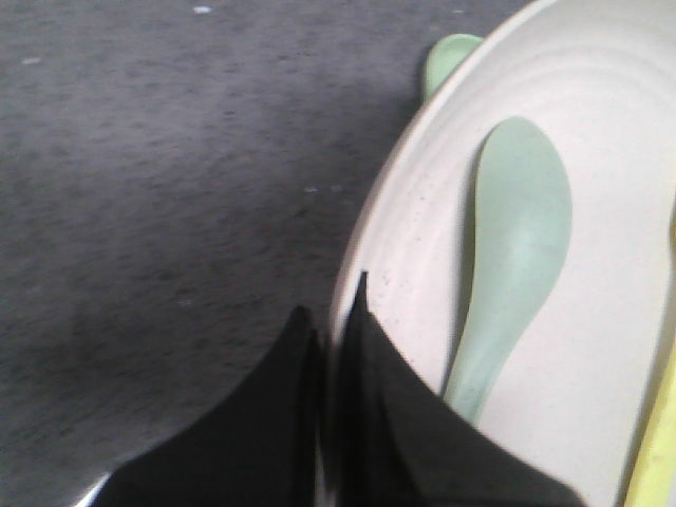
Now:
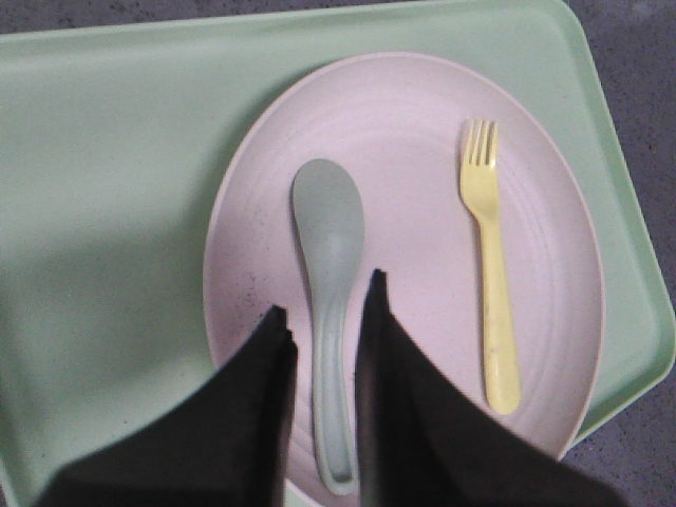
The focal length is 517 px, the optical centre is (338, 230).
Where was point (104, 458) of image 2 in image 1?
on the gripper
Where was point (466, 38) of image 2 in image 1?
out of view
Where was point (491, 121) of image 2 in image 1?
out of view
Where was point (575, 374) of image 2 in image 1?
out of view
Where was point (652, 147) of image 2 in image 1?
out of view
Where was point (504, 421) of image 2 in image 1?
out of view
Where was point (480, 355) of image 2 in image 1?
out of view
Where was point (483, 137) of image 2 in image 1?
out of view
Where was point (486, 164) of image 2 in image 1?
out of view
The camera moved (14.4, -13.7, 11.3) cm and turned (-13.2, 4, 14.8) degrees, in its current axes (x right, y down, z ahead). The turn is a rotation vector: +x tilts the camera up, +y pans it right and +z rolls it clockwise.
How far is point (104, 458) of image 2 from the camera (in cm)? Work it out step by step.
In image 1: it moves with the camera, so can't triangulate
Estimated depth ≈ 6.2 cm
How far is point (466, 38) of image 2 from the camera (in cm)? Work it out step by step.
In image 1: out of view, so can't triangulate
Estimated depth ≈ 31.7 cm
